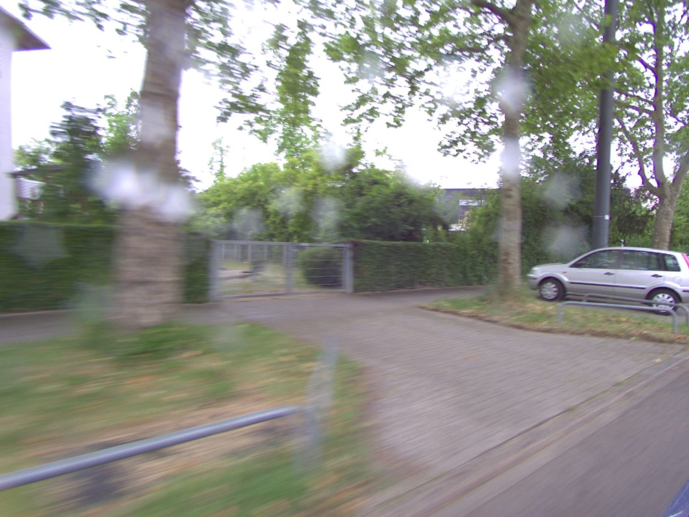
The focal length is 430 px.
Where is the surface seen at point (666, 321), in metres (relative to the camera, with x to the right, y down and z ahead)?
(6.30, 1.18, 8.11)

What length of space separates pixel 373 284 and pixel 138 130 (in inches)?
310

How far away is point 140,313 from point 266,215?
21060 mm

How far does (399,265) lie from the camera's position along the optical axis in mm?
12365

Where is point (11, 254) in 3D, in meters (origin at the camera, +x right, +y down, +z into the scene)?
(-5.29, -0.07, 7.14)

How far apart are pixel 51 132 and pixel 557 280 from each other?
40.3 feet

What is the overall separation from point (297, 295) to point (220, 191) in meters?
17.4

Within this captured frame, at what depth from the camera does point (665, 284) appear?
980 cm

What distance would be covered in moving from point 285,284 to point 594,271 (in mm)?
8283

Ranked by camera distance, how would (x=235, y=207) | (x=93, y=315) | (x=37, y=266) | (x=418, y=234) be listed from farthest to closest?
(x=235, y=207) > (x=418, y=234) > (x=37, y=266) > (x=93, y=315)

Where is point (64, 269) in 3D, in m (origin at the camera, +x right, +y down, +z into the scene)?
(-4.75, 0.18, 7.60)

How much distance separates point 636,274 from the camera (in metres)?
10.1

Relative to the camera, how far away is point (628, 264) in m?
10.3

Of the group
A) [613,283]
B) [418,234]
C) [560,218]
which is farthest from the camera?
[560,218]

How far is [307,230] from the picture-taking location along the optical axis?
2129cm

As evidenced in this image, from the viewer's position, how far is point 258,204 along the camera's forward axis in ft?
82.2

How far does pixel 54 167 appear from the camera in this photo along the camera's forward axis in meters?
9.38

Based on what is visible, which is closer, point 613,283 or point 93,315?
point 93,315

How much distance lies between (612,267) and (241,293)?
9112mm

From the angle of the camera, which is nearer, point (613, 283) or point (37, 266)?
point (37, 266)

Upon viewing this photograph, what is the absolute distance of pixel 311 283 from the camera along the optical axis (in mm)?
13026

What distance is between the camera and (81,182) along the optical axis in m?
8.19

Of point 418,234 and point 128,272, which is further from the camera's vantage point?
point 418,234
